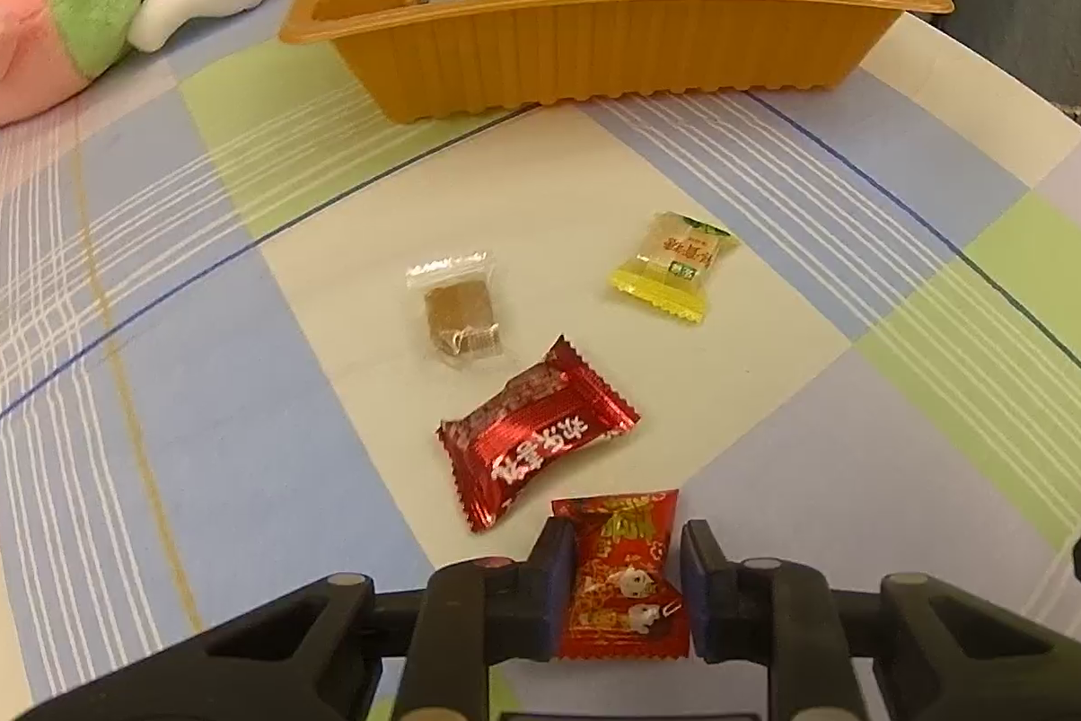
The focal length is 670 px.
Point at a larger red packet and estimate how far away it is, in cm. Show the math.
Position in the image: (536, 432)
Opposite edges: (454, 481), (603, 378)
Size in pixels = √((603 - 454)² + (481 - 378)²) = 181 px
Actual size ≈ 5.0 cm
Depth = focal length × actual size / size in pixels = 670 × 5.0 / 181 = 18.5 cm
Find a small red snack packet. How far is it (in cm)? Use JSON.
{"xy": [623, 580], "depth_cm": 14.7}
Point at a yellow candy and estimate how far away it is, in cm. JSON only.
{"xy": [671, 266], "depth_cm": 21.6}
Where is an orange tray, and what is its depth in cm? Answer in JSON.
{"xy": [612, 55], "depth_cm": 25.2}
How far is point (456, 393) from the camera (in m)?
0.20
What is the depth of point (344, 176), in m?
0.25
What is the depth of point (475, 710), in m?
0.06
